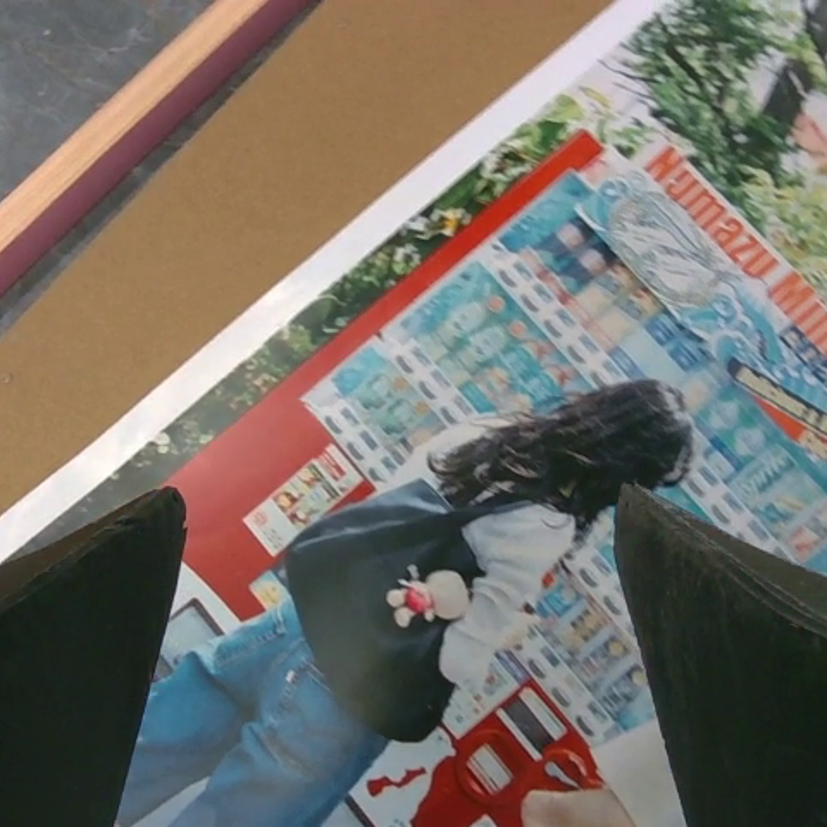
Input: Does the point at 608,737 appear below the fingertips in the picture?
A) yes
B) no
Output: A) yes
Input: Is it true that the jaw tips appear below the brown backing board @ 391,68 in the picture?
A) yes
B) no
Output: A) yes
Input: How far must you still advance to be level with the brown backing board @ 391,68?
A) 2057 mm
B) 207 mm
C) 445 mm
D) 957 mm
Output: B) 207 mm
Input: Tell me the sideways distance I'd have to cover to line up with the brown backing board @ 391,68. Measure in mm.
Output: 3 mm left
